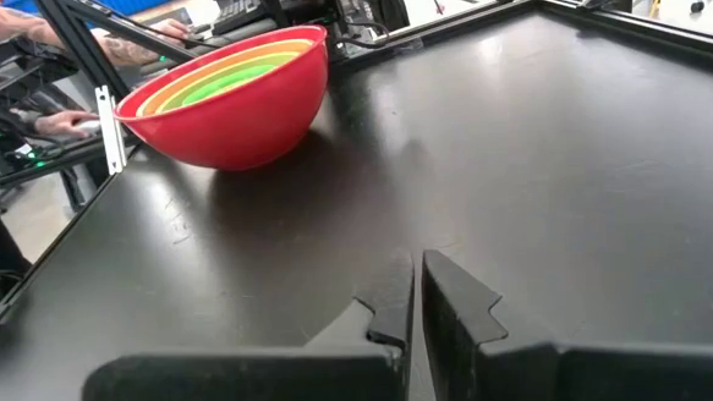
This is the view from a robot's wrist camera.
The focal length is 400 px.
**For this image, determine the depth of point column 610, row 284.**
220 millimeters

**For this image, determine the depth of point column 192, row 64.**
597 millimeters

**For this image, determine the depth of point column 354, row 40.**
700 millimeters

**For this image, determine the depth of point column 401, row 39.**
716 millimeters

